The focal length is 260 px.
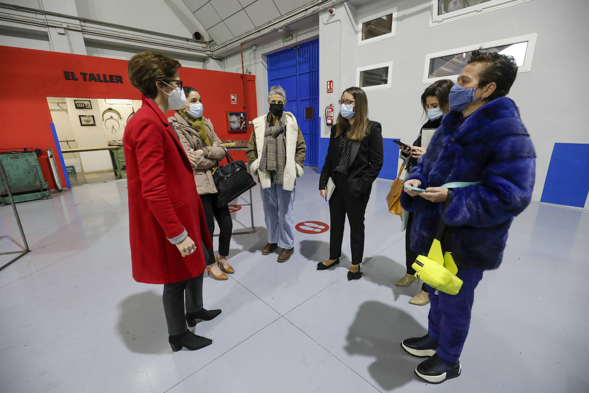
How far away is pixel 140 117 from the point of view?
1.16 meters

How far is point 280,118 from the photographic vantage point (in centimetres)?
249

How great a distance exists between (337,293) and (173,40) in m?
10.2

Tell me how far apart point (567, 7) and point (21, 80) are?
32.0ft

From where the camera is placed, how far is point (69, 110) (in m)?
8.29

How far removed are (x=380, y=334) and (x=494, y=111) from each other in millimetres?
1479

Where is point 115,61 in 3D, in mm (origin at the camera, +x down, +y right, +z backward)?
(-3441, -4557, -6523)

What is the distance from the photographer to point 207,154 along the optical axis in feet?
7.13

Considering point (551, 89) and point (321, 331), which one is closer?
point (321, 331)

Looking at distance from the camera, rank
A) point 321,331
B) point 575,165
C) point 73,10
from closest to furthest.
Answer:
point 321,331
point 575,165
point 73,10

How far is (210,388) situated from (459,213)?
1554 millimetres

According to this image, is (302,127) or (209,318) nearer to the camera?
(209,318)

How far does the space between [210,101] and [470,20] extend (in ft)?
22.7

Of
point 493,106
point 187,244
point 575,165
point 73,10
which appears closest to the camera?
point 493,106

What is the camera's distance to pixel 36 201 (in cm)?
521

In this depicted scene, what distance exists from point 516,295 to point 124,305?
126 inches

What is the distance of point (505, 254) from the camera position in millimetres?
2730

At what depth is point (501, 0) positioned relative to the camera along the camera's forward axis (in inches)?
161

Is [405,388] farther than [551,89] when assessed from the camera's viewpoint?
No

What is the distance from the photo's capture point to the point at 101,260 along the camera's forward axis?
2.79 m

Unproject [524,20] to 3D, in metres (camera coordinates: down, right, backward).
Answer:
(-2.73, 3.57, -3.96)

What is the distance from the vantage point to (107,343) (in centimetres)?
172

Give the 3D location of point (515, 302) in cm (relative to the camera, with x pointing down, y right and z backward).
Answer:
(83, 173, -200)
